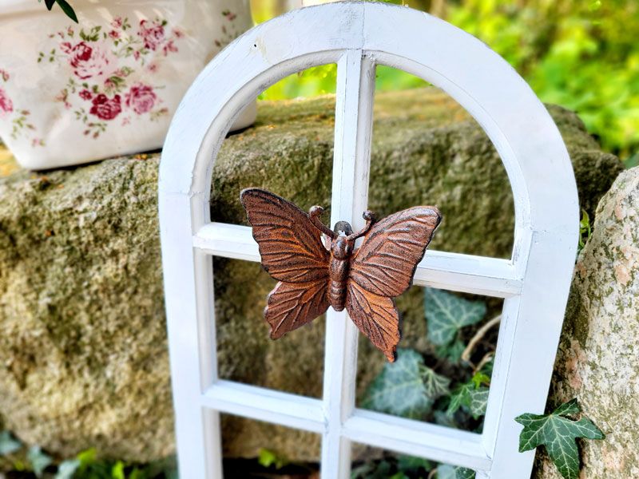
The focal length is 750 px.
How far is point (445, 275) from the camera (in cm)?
46.4
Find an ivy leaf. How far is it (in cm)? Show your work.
Pixel: (400, 387)
Edge pixels: (385, 412), (420, 354)
Apparent size = √((420 − 385)² + (412 − 354)²) = 68 px
Actual size ≈ 5.5 cm
Depth = focal length × actual size ÷ apparent size = 750 × 5.5 ÷ 68 = 60.7 cm
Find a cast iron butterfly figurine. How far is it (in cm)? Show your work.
Pixel: (337, 264)
Edge pixels: (257, 243), (410, 280)
Apparent size = √((410 − 257)² + (280 − 243)²) = 157 px
Actual size ≈ 9.3 cm
Depth = focal length × actual size ÷ apparent size = 750 × 9.3 ÷ 157 = 44.4 cm
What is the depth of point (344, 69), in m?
0.45
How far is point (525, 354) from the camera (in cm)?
47.5
